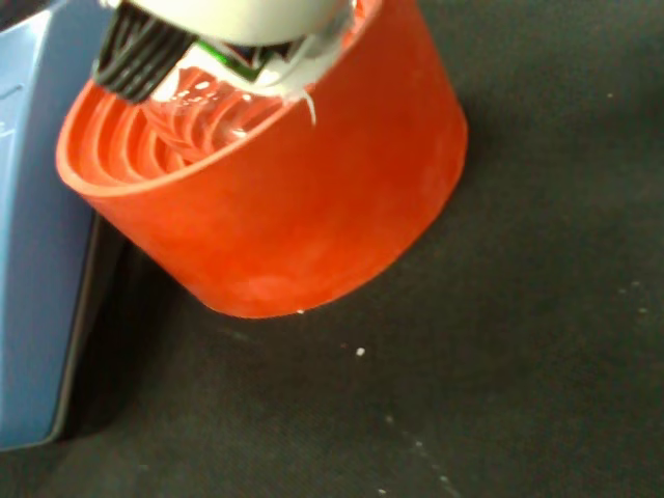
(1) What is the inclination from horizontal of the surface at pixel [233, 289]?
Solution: Roughly 88 degrees
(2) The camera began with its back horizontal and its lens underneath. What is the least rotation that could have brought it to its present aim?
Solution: Roughly 48 degrees
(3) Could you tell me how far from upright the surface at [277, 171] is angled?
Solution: Roughly 0 degrees
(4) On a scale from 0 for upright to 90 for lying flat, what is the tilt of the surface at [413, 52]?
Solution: Roughly 1 degree
